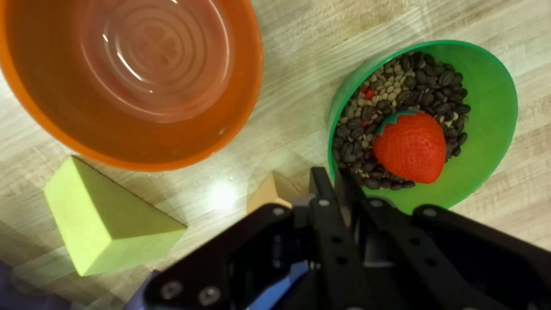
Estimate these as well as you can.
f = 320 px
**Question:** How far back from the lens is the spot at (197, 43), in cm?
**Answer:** 19.3 cm or so.

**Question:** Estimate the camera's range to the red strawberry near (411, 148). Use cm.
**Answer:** About 19.7 cm.

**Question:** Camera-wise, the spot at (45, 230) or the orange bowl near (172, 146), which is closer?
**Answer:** The orange bowl near (172, 146) is closest.

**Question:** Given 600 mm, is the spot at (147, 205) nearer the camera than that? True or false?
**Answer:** true

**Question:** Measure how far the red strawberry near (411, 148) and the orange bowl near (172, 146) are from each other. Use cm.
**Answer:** About 14.7 cm, straight-line.

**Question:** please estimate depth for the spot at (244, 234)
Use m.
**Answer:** The depth is 0.105 m.

